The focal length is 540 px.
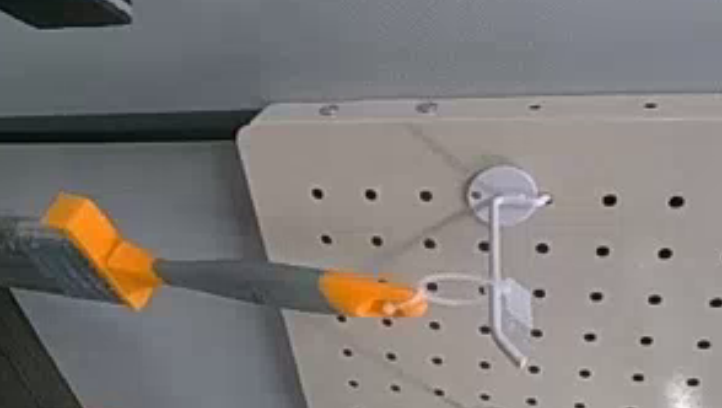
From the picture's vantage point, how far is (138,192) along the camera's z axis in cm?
34.9

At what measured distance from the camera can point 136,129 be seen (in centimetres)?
29.5

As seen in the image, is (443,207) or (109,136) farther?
(109,136)

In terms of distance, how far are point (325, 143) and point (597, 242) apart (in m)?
0.14

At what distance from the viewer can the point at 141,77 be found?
299mm

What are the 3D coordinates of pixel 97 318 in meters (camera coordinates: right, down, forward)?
(-0.210, 0.092, 0.432)

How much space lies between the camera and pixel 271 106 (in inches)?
11.21

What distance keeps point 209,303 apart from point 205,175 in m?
0.11

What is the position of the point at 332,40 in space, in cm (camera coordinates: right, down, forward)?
(-1.3, -7.9, 26.2)

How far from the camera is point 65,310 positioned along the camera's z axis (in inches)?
17.28

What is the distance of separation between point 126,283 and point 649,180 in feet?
0.78

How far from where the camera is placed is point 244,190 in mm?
326

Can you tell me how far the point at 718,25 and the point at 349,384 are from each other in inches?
11.26

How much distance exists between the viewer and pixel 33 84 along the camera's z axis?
0.32 m

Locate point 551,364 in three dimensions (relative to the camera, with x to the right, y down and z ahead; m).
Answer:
(0.110, 0.094, 0.300)

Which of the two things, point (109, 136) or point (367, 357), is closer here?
point (109, 136)

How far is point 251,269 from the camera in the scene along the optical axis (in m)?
0.22

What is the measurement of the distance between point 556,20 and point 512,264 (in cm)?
11.9

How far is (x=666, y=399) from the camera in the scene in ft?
0.96

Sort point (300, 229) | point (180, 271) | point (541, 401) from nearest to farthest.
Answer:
point (180, 271)
point (300, 229)
point (541, 401)

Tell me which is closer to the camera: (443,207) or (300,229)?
(443,207)

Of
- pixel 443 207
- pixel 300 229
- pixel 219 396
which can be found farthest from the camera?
pixel 219 396

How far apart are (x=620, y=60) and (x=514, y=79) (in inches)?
1.82
